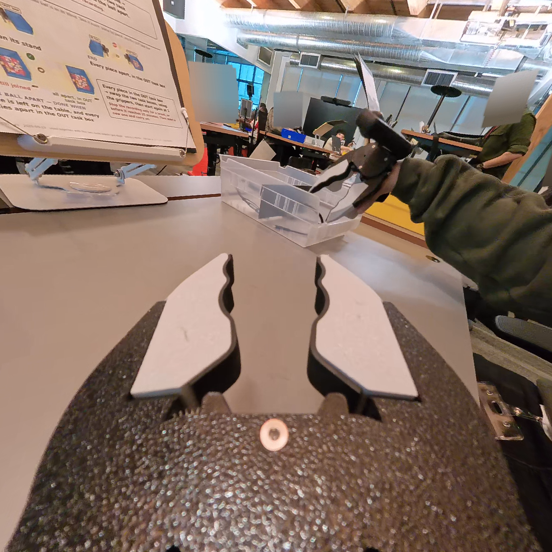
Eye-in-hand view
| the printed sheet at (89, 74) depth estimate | 31.0 centimetres |
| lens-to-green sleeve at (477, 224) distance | 35.3 centimetres |
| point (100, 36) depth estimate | 32.1 centimetres |
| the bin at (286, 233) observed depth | 47.1 centimetres |
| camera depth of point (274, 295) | 30.3 centimetres |
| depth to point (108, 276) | 25.9 centimetres |
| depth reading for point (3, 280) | 22.0 centimetres |
